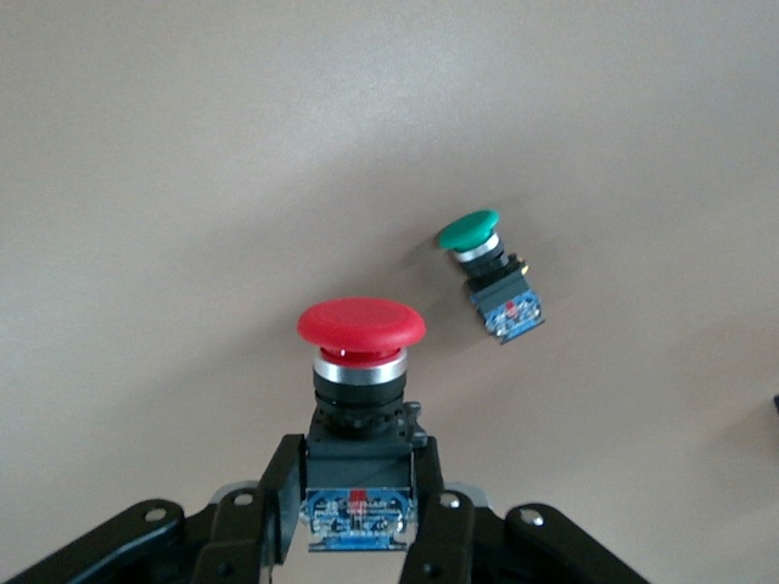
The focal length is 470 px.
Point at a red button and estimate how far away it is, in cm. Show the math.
Pixel: (358, 331)
Opposite edges: (297, 327), (422, 336)
Size in the image = sqrt((422 - 297)^2 + (336 - 327)^2) = 125 px
Actual size: about 3.8 cm
Distance = focal length * actual size / size in the image = 470 * 3.8 / 125 = 14.3 cm
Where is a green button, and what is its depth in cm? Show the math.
Pixel: (469, 231)
Opposite edges: (440, 246), (498, 217)
Size in the image = sqrt((498 - 440)^2 + (246 - 217)^2) = 65 px
Actual size: about 3.8 cm
Distance = focal length * actual size / size in the image = 470 * 3.8 / 65 = 27.5 cm
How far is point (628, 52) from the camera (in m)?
0.277
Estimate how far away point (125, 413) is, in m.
0.335
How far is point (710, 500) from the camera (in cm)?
37.2
